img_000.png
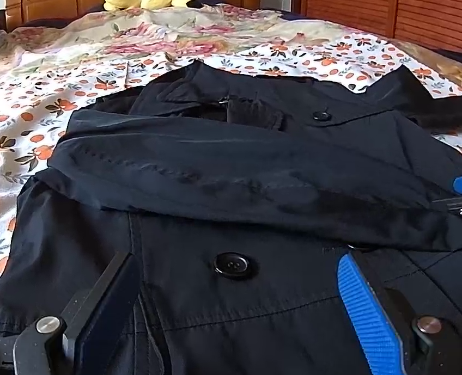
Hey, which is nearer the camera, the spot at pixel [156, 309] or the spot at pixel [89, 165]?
Going with the spot at pixel [156, 309].
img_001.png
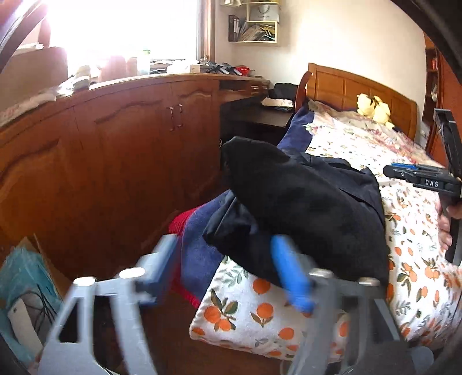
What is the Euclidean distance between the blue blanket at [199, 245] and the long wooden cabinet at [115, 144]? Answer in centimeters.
The distance is about 41.1 cm.
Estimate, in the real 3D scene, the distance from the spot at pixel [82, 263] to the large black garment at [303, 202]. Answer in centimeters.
That's roughly 62.5 cm.
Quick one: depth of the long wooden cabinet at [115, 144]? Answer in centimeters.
43.7 cm, roughly.
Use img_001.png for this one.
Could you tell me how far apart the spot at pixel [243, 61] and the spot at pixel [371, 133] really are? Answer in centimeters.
Best guess: 154.9 cm.
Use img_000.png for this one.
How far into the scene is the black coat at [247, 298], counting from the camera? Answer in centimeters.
Close to 17.7 cm.
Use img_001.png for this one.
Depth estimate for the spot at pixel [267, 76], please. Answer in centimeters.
Depth: 163.4 cm.
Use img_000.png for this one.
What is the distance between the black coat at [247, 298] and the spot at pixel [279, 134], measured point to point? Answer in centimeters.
Somewhere around 18.6 cm.
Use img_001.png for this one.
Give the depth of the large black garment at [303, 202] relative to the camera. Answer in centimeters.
12.6 cm from the camera.
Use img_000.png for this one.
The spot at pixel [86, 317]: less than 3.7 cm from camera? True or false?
False.
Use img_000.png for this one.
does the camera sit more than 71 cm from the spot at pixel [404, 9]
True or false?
True.
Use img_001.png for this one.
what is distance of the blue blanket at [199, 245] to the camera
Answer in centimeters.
Close to 24.0 cm.
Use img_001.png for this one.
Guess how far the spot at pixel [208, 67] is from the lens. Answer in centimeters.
Depth: 112.0 cm.
